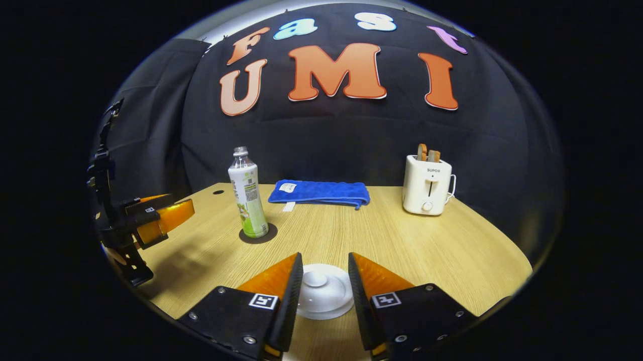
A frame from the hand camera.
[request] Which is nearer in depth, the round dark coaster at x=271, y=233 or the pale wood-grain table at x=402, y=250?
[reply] The pale wood-grain table
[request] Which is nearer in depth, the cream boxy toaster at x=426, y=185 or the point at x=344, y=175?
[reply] The cream boxy toaster at x=426, y=185
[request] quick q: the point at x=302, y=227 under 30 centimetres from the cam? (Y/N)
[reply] N
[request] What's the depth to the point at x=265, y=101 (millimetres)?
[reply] Around 580 millimetres
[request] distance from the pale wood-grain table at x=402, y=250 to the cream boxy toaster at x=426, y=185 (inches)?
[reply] Around 8.7 inches
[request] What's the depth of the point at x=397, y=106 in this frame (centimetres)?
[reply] Around 51.7 centimetres
